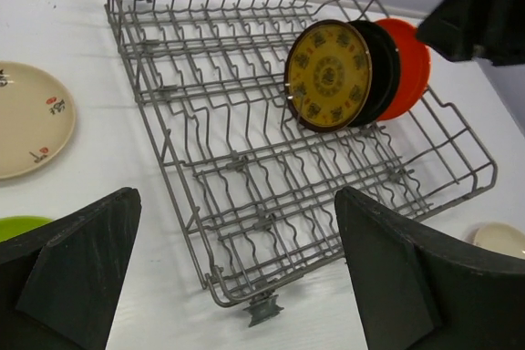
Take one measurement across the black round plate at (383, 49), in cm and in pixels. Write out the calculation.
Actual size ≈ 12.7 cm
Edges: (374, 120), (375, 24)
Size in the image = sqrt((375 - 374)^2 + (120 - 24)^2) = 96 px
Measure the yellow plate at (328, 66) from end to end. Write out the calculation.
Actual size ≈ 14.5 cm
Edges: (328, 20), (328, 131)
Size in the image = 131 - 20 = 111 px
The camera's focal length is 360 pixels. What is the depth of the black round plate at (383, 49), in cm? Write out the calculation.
Distance from the camera = focal length * actual size / size in the image = 360 * 12.7 / 96 = 47.6 cm
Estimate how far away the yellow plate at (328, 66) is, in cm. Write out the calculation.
Distance from the camera = focal length * actual size / size in the image = 360 * 14.5 / 111 = 47.0 cm
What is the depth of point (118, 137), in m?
0.421
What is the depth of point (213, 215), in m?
0.399
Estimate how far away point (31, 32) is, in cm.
45.4
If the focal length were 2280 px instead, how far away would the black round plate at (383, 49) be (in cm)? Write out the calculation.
Distance from the camera = focal length * actual size / size in the image = 2280 * 12.7 / 96 = 301.6 cm
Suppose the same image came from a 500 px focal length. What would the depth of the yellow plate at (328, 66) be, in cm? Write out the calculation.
Distance from the camera = focal length * actual size / size in the image = 500 * 14.5 / 111 = 65.3 cm
